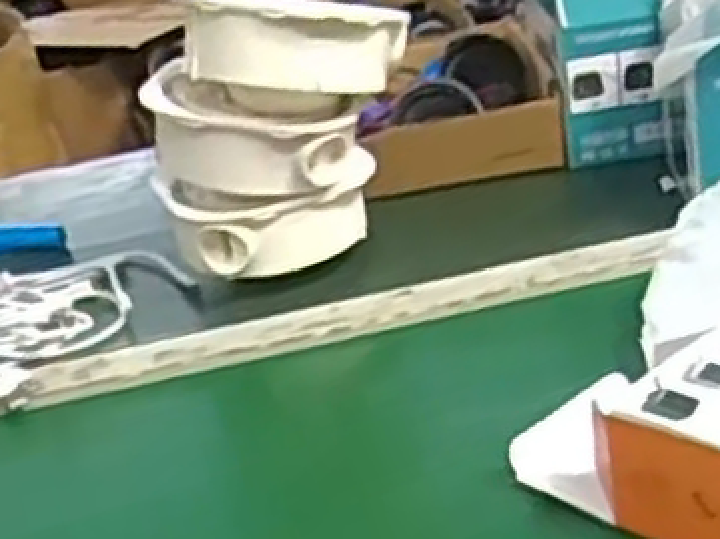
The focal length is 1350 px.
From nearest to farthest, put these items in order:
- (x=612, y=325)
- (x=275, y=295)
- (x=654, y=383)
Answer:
(x=654, y=383) < (x=612, y=325) < (x=275, y=295)

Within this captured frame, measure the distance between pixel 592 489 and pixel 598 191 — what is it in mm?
458

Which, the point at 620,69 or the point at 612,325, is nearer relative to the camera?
the point at 612,325

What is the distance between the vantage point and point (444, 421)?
2.818 ft

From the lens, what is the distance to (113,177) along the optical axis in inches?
47.57

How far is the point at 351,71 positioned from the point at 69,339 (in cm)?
25.0

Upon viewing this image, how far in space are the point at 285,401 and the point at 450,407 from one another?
127 mm

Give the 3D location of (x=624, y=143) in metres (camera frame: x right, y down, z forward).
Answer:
(0.207, -0.099, 1.046)

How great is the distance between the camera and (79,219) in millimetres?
1176

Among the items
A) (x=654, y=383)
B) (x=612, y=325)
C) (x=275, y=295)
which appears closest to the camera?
(x=654, y=383)

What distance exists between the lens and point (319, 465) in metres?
0.882

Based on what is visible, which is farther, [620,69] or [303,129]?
[620,69]

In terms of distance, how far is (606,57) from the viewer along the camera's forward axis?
102.4cm

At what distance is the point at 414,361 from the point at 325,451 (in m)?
0.086

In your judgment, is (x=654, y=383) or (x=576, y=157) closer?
(x=654, y=383)

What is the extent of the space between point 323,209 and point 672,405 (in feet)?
1.217

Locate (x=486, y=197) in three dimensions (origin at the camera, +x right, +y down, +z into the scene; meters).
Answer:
(0.097, -0.056, 1.037)

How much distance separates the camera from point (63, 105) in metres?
2.415

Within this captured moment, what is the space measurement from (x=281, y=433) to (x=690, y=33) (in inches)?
14.88

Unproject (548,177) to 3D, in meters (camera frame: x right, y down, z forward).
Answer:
(0.147, -0.072, 1.050)

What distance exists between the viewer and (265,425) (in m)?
0.923

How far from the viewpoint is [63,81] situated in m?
2.466

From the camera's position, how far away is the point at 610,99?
1034 mm
